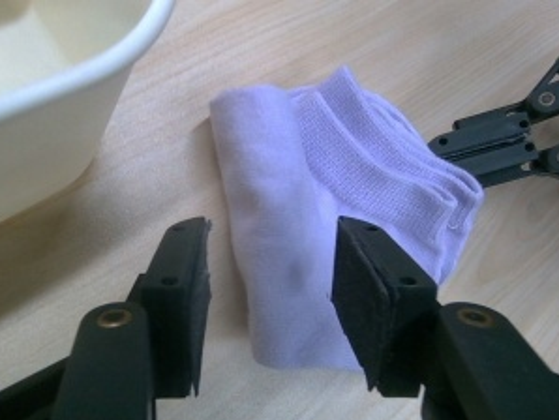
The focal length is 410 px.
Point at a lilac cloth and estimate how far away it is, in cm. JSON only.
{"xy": [325, 154], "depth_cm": 13.8}
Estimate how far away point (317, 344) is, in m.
0.128
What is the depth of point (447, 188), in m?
0.136
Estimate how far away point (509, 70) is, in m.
0.218
